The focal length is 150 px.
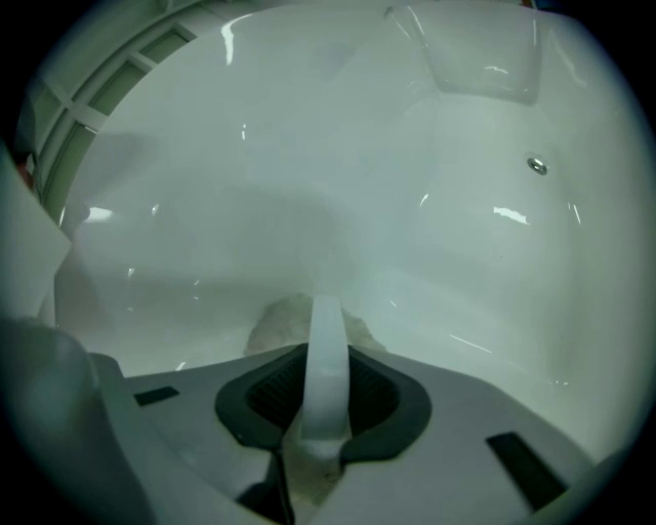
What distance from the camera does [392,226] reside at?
1.080 feet

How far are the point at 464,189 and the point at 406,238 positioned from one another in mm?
200

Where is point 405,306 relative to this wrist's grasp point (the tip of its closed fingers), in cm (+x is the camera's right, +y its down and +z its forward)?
(15.5, 1.8, 17.1)

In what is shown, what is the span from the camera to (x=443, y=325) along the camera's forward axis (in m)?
0.236

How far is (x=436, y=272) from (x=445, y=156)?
1.124 feet

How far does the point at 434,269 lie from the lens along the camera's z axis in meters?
0.273

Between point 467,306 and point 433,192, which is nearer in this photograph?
point 467,306

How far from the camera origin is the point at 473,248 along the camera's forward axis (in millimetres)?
242

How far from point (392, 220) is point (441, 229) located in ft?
0.360

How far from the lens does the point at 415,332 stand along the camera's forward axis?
252 millimetres

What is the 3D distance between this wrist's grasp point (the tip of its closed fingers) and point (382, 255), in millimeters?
263

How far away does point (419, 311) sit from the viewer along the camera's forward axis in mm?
263

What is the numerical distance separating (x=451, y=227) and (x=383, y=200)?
0.163 metres

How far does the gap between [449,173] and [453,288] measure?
29.5cm

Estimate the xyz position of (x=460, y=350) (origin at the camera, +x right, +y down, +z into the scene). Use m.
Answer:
(0.233, 0.143, 0.206)

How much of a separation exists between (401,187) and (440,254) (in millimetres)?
193

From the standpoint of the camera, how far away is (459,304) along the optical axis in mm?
233

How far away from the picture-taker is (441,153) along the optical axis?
1.055ft

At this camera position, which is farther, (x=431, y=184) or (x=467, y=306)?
(x=431, y=184)

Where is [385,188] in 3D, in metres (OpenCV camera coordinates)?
(0.139, -0.197, 0.338)

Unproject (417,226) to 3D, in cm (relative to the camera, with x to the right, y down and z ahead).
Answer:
(19.7, -9.6, 31.0)

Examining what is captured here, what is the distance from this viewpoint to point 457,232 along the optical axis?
266mm
